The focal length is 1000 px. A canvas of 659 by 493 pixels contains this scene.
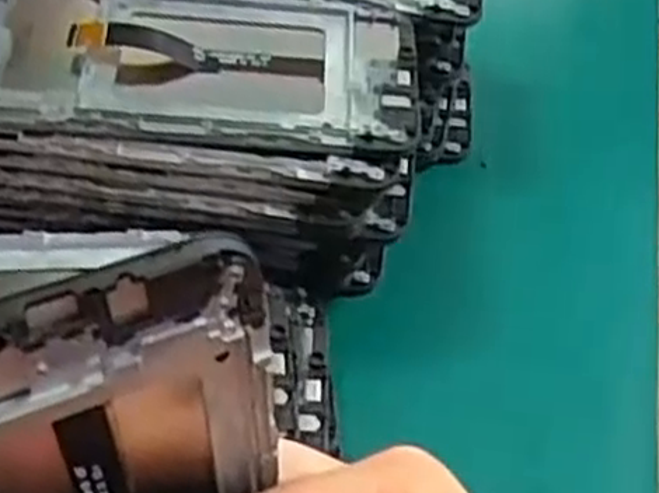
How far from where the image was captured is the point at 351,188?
32.3 cm

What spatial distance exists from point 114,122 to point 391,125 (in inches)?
3.53

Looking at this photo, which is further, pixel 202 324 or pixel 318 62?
pixel 318 62

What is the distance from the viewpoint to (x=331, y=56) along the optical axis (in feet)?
1.15

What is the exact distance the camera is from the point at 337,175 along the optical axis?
323 mm

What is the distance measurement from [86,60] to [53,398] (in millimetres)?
187

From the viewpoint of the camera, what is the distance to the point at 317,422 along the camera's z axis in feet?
1.05

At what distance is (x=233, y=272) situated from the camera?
0.18 m

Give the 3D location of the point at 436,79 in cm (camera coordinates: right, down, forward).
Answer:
(4.3, -6.8, 40.6)

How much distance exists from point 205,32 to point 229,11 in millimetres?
16

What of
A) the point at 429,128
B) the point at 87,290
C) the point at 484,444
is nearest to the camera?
the point at 87,290

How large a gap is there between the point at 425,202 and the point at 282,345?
0.369 feet

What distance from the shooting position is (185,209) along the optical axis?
0.33 metres

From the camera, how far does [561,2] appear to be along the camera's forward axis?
53.0 cm

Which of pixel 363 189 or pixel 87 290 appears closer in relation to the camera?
pixel 87 290

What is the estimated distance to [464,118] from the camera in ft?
1.46

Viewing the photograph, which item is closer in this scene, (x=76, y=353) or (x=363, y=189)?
(x=76, y=353)

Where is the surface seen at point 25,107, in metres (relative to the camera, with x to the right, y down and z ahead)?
(-0.096, -0.044, 0.317)

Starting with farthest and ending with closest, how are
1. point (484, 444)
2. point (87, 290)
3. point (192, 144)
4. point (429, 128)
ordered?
point (429, 128) → point (484, 444) → point (192, 144) → point (87, 290)

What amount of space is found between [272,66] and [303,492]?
172mm

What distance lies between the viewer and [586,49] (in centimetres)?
53.6

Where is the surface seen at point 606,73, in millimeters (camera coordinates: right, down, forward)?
(149, -93, 540)

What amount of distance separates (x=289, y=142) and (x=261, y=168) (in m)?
0.01
